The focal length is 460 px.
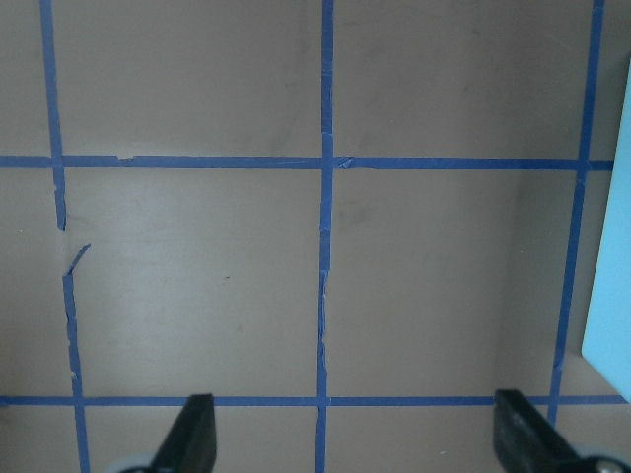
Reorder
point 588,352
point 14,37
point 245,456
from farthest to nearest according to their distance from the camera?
point 245,456
point 588,352
point 14,37

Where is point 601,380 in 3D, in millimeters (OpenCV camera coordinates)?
(290, 148, 466)

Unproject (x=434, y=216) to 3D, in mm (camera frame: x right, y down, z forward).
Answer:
(110, -19, 431)

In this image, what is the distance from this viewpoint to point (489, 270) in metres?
0.442

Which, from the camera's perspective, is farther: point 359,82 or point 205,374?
point 205,374

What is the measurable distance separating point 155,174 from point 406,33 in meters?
0.257

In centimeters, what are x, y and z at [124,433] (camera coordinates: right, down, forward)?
(-19.8, 20.2, 46.9)

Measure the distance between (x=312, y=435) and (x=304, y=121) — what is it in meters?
0.314

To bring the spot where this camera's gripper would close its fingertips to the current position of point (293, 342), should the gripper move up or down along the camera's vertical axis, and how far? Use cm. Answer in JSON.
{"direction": "down", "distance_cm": 4.7}

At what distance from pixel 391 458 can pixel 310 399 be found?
11.0 cm

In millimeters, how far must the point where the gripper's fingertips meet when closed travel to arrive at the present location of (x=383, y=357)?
308

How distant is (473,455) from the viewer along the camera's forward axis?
480mm

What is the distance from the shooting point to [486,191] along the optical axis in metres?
0.427

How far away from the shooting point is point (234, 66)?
0.402 m

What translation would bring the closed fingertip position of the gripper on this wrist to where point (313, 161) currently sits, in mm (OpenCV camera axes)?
(-16, -127, 259)

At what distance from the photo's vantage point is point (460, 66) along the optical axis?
40.5 centimetres

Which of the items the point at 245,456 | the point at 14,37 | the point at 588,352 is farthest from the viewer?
the point at 245,456

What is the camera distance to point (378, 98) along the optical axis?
40.9 centimetres

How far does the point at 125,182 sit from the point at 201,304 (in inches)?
5.24

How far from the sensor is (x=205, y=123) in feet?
1.348

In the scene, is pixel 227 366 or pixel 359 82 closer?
pixel 359 82

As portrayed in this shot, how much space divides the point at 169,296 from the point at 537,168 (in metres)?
0.367

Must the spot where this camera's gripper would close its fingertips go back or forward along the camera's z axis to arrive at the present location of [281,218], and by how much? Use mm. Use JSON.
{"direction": "forward", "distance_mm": 268}

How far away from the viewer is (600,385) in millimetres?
467

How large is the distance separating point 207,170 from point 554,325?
0.368 meters

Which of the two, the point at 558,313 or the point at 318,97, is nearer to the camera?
the point at 318,97

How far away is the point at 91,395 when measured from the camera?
460 millimetres
